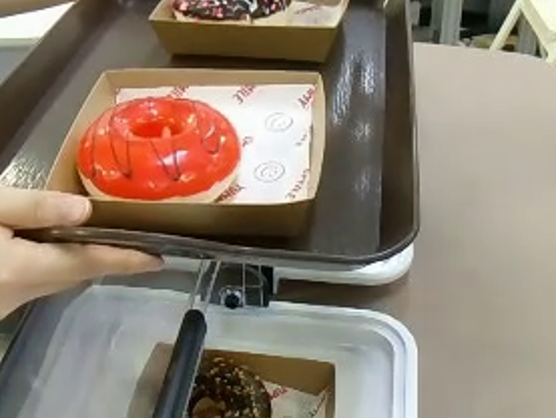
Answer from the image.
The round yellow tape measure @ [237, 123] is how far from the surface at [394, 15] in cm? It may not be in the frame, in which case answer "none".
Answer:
none
What's the z-distance of the surface at [360, 416] from the camera in cm?
Answer:
The depth of the surface at [360, 416] is 53.9 centimeters.
How far back is the surface at [484, 127] relative to the plain chocolate donut @ [221, 408], as seen by the camera in cm? It may not be in the frame, in which case answer "none".
Answer:
The depth of the surface at [484, 127] minus the depth of the plain chocolate donut @ [221, 408] comes out to 38.5 centimeters.
